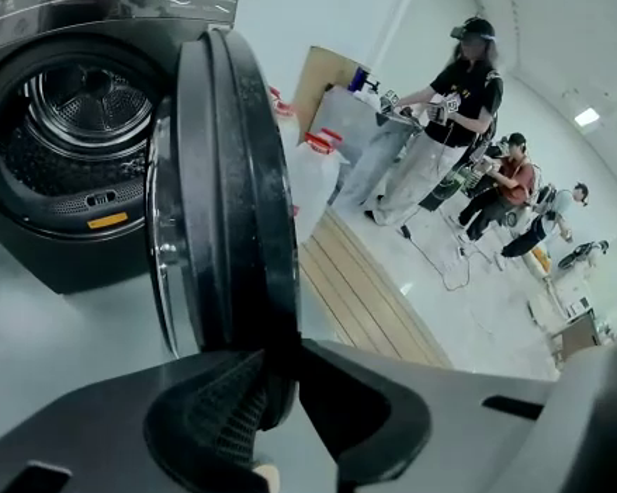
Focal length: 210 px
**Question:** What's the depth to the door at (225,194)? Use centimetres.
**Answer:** I'd estimate 8.0 cm.

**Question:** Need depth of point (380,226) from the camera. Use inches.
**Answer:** About 71.1 in from the camera.

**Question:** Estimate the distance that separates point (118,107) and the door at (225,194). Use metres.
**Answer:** The distance is about 0.885 m.

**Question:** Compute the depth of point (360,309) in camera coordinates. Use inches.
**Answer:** Point (360,309) sits about 39.8 in away.

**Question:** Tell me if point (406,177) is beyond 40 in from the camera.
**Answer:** Yes

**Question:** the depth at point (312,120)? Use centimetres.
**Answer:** About 143.1 cm from the camera.

